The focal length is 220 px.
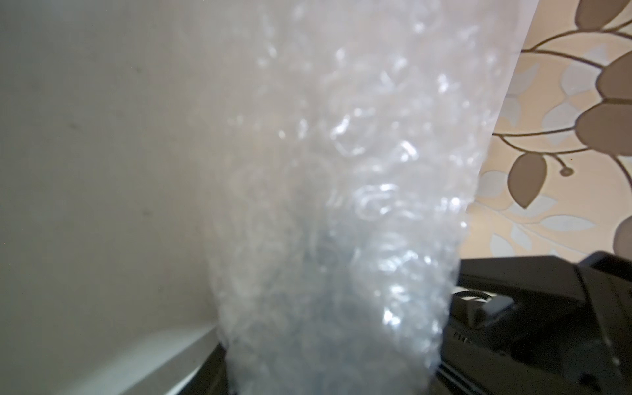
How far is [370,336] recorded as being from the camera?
0.065 m

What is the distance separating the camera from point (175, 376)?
0.077m

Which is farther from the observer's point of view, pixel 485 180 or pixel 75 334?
pixel 485 180

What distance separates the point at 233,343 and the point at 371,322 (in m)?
0.041

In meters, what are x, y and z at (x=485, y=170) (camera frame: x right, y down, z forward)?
(0.377, -0.054, 0.485)

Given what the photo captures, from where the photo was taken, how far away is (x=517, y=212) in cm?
47.0

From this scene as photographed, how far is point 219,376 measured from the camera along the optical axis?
0.060 m

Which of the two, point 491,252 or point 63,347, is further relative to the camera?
point 491,252

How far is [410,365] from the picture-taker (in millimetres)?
65

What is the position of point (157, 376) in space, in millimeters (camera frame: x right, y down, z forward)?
(-52, 55, 72)

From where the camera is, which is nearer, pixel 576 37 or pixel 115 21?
pixel 115 21

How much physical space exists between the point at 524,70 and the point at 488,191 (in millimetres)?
225

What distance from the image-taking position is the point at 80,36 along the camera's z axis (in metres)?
0.039

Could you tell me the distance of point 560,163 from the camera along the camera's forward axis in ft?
1.322

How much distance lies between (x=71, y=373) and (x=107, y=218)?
4.0 cm

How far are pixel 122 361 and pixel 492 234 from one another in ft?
2.161

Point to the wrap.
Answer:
(341, 204)

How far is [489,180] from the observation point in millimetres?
487
